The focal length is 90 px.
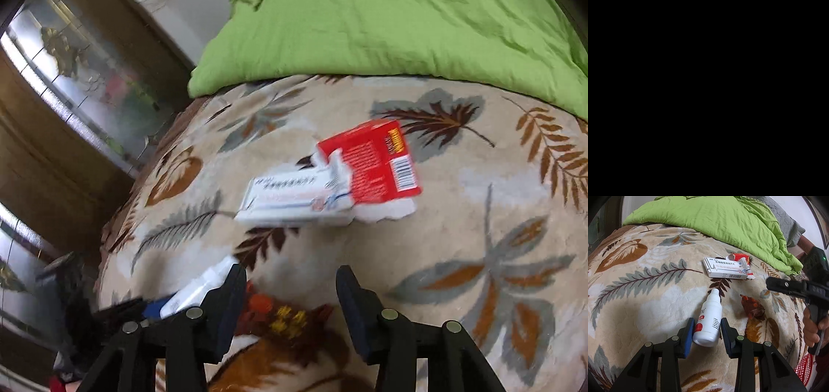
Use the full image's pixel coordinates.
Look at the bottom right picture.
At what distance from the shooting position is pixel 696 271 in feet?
0.592

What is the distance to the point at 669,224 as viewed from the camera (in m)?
0.292

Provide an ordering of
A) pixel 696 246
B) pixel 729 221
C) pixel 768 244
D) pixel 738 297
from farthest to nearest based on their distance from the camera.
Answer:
pixel 768 244 → pixel 729 221 → pixel 696 246 → pixel 738 297

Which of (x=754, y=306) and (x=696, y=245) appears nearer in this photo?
(x=754, y=306)

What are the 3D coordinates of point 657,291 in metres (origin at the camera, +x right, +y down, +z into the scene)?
(-0.080, -0.007, 0.133)

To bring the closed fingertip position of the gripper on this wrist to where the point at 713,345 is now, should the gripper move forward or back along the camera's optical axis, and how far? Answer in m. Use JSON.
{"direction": "back", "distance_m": 0.035}

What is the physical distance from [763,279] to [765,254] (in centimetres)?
25.7

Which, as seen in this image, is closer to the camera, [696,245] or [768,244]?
[696,245]

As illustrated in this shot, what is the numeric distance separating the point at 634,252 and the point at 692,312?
210 mm

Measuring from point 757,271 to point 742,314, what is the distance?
237 mm

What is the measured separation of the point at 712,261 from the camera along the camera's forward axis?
0.658 ft

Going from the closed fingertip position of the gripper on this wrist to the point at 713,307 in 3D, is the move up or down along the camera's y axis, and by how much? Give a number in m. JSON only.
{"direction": "up", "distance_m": 0.021}

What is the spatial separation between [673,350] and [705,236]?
40.4 cm

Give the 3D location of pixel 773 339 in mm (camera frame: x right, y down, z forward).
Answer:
(145, 96, 152)

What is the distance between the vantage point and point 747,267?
0.717ft

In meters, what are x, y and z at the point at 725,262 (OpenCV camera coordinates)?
(0.043, -0.084, 0.217)

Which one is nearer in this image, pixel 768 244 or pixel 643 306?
pixel 643 306

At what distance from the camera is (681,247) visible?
0.203 meters

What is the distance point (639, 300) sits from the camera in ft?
0.374

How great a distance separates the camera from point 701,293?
0.158 metres

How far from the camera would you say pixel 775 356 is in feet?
0.153

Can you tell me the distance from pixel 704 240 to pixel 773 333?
373mm

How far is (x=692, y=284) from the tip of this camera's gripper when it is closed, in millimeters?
70

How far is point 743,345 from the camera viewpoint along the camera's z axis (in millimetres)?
66

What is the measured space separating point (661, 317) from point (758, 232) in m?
0.652

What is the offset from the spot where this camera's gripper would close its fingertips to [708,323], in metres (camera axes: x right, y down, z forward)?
(0.001, -0.005, -0.031)

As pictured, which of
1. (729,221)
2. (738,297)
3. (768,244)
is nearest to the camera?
(738,297)
